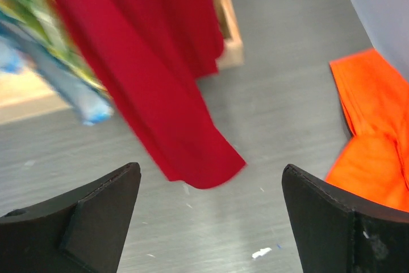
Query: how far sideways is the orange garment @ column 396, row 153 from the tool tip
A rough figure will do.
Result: Best guess: 0.28 m right.
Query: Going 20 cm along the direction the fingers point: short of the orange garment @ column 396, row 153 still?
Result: No.
